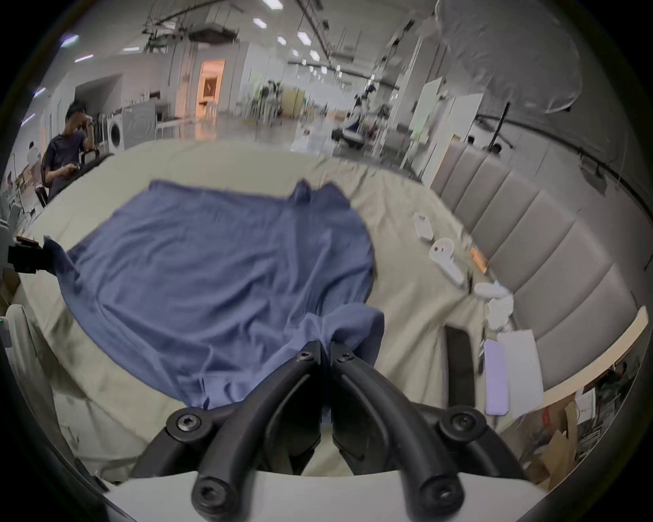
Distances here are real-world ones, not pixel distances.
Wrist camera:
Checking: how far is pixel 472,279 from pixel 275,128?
approximately 500.7 centimeters

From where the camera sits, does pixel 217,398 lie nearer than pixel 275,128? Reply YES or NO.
YES

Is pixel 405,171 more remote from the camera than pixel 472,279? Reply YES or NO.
YES

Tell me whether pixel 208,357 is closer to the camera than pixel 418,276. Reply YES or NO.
YES

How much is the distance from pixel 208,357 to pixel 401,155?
approximately 542.0 centimeters

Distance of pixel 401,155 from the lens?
approximately 428.9 centimeters

